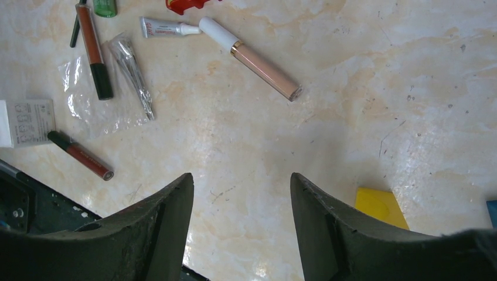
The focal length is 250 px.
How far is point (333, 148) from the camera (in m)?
0.199
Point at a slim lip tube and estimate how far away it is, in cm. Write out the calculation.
Pixel: (275, 77)
Edges: (201, 19), (298, 95)
Size in pixels = sqrt((298 - 201)^2 + (95 - 19)^2) = 123 px
Real size: about 10.5 cm
Depth = focal length * real size / size in pixels = 250 * 10.5 / 123 = 21.3 cm
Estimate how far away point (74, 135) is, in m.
0.312
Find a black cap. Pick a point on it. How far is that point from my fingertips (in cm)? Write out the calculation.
Where the fingertips would meet: pixel (241, 177), depth: about 14.9 cm
Black cap: pixel (99, 69), depth: about 27.1 cm
Ahead = object depth - fingertip depth = 27.1 - 14.9 = 12.2 cm
Right of the fingertips: about -15.7 cm
Down from the fingertips: about -9.9 cm
Total distance = sqrt(ahead^2 + right^2 + down^2) = sqrt(12.2^2 + (-15.7)^2 + (-9.9)^2) = 22.2 cm
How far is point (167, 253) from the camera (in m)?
0.097
